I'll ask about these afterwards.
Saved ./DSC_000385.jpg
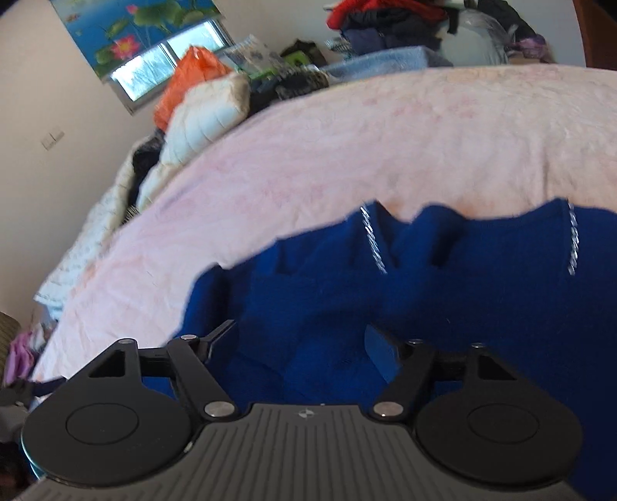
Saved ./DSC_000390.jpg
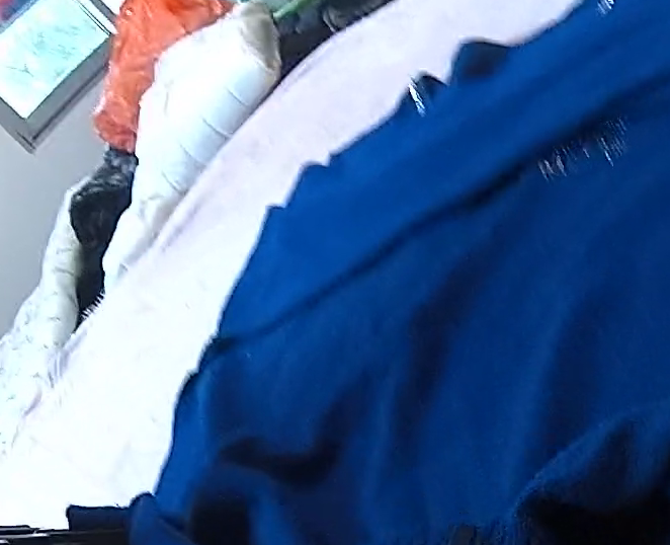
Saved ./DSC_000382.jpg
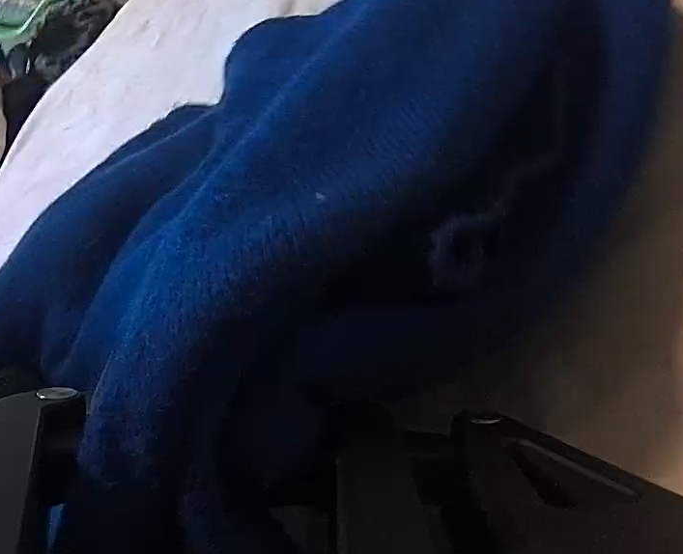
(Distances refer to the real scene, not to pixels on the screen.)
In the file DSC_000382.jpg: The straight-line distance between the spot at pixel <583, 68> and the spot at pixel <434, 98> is 3.7 centimeters.
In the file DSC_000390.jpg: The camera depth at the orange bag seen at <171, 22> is 141.6 centimeters.
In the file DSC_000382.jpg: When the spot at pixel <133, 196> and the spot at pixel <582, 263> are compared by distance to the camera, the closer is the spot at pixel <582, 263>.
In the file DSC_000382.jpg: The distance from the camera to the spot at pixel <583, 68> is 12.2 centimeters.
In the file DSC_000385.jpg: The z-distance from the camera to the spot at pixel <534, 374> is 10.7 centimeters.
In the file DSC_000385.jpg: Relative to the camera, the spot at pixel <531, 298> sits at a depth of 13.3 centimeters.
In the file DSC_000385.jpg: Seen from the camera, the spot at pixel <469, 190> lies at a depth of 22.9 centimeters.
